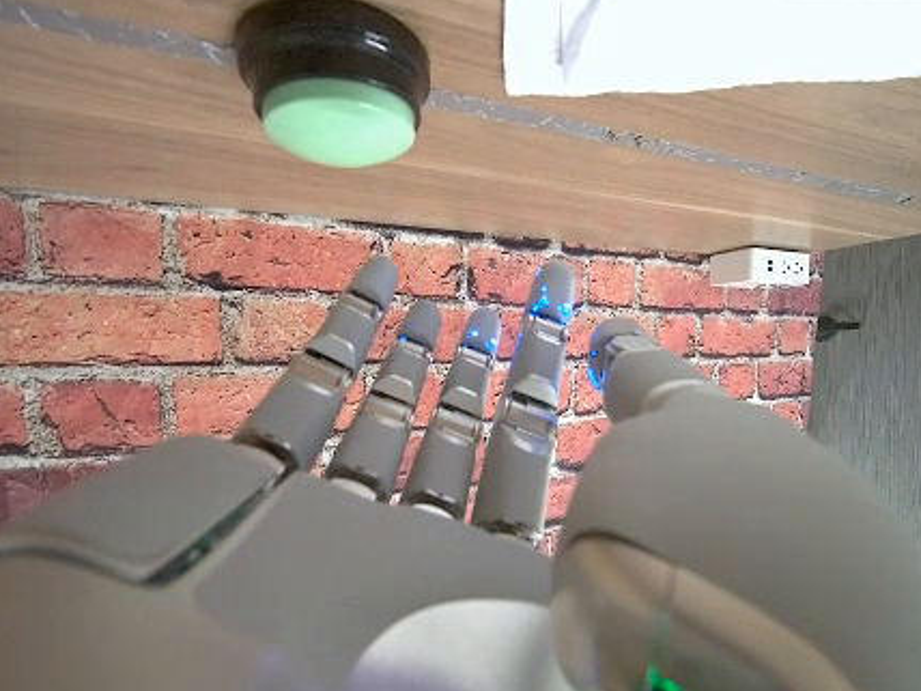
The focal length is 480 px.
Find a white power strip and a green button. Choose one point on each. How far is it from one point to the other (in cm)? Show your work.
White power strip: at (752, 265), depth ≈ 68.1 cm
Green button: at (336, 119), depth ≈ 21.3 cm
Gap across the image ≈ 46.3 cm
Depth gap = 68.1 − 21.3 = 46.8 cm
Distance = √(gap across the image² + depth gap²) = √(46.3² + 46.8²) = 65.8 cm
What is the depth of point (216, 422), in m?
0.46
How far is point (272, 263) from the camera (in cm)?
47.4
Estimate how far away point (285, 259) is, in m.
0.48
